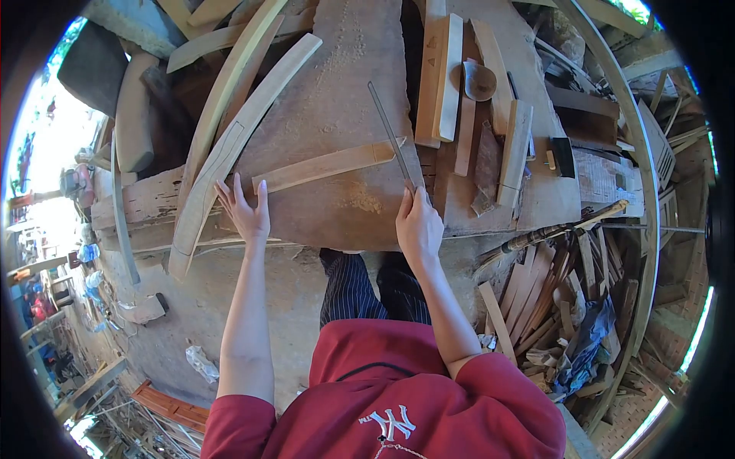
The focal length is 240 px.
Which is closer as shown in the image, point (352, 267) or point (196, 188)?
point (196, 188)

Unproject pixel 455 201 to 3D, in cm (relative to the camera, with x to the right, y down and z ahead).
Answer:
(17.8, -6.5, 43.6)

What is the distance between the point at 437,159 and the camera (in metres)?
0.438

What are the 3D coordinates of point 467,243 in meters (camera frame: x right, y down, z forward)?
(0.610, 0.049, 1.311)

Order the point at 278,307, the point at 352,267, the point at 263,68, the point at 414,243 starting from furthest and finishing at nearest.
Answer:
1. the point at 278,307
2. the point at 352,267
3. the point at 263,68
4. the point at 414,243

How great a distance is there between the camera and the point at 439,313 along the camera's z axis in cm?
36.9

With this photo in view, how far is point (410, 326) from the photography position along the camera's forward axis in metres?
0.485

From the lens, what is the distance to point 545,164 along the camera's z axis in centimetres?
40.8

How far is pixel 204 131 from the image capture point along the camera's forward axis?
1.348 ft

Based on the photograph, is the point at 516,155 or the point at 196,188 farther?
the point at 196,188

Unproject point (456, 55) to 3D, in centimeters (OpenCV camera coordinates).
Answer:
(19.4, -38.3, 36.3)

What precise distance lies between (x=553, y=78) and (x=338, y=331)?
1.377m

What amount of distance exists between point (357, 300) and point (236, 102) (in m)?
0.576

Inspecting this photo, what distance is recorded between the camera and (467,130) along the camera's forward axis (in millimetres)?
396

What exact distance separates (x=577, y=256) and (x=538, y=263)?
18.91 inches

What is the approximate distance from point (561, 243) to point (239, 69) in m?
2.109

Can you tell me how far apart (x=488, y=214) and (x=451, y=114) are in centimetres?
21.3

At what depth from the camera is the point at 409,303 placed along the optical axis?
59.5cm

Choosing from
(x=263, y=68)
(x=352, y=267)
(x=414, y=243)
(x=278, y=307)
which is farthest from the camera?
(x=278, y=307)

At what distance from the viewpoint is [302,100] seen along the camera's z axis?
16.26 inches

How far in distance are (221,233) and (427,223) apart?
591 millimetres

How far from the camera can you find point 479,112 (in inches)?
15.44
